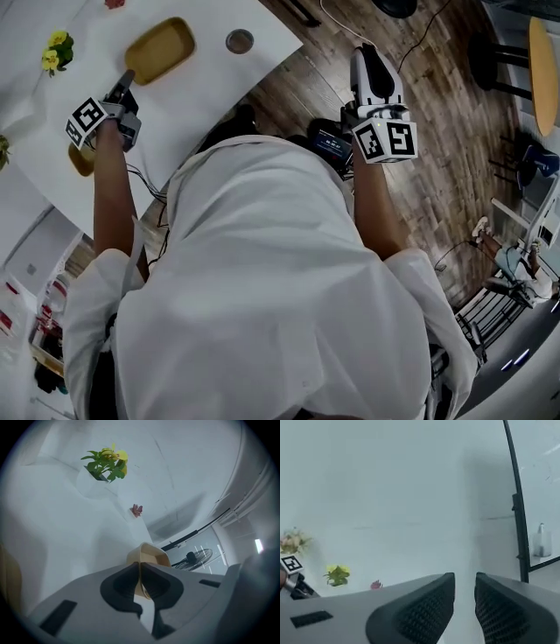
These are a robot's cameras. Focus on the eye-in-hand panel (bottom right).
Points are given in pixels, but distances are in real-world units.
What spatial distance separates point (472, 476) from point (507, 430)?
1.114ft

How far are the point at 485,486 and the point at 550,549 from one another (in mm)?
518

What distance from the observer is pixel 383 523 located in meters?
0.773

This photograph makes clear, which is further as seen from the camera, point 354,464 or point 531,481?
point 354,464

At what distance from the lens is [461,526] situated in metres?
0.774

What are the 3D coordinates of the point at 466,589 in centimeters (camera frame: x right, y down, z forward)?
(24.5, 34.1, 79.0)

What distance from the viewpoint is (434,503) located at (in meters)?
0.770

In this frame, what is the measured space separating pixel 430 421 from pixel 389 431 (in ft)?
0.888

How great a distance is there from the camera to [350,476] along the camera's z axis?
2.506 feet

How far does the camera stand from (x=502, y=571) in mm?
785

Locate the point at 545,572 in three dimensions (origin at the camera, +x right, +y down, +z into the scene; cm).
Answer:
(86.8, 35.5, 78.8)

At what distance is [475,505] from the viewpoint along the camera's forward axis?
0.770 metres

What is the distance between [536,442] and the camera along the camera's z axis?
45.7 centimetres

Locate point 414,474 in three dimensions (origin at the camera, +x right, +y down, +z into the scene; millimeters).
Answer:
(-42, -308, 764)

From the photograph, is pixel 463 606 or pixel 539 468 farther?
pixel 463 606

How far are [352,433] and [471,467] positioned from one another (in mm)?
764

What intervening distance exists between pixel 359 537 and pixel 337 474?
36.7 centimetres

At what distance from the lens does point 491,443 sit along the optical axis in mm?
755

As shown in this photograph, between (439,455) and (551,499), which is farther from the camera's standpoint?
(439,455)

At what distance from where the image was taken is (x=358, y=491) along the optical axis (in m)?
0.767

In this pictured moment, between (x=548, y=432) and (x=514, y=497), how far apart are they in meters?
0.518
